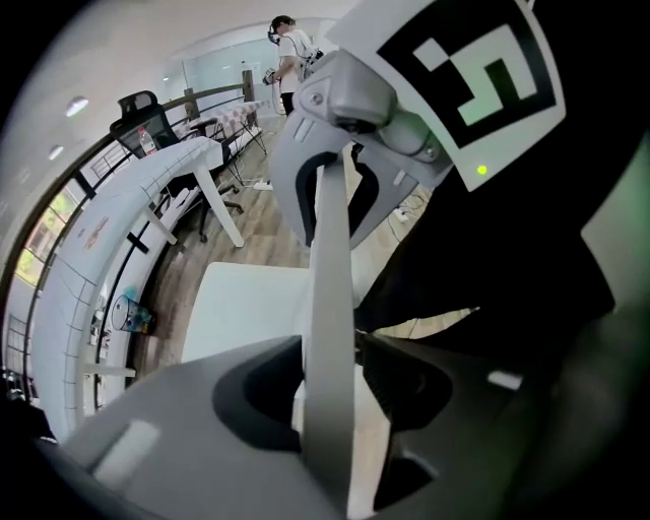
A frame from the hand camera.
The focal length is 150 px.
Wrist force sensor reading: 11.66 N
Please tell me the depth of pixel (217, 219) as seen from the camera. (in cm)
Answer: 113.3 centimeters.
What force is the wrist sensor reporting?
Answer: The wrist sensor is reporting a force of 11.66 N.
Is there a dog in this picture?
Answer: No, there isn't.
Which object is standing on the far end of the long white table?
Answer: A clear bottle
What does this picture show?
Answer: A grey gripper holds a thin white piece in a room with a wooden-look floor, a long white table, a black office chair and a person in a white shirt in the background.
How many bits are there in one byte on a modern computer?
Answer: Eight bits
